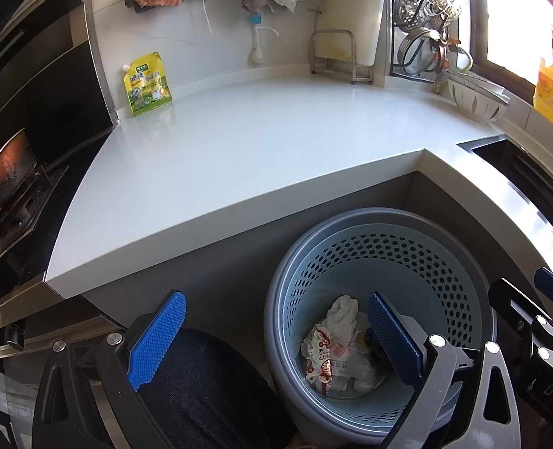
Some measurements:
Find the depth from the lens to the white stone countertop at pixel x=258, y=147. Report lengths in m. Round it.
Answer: Looks like 0.25 m.
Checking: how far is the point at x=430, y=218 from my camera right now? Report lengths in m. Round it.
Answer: 0.29 m or so.
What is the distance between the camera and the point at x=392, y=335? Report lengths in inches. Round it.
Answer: 3 in or so.
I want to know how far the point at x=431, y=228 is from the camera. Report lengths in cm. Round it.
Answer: The depth is 24 cm.
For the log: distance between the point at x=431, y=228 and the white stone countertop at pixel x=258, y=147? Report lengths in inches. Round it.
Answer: ~9 in
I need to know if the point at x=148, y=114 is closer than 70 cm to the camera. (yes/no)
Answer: Yes.
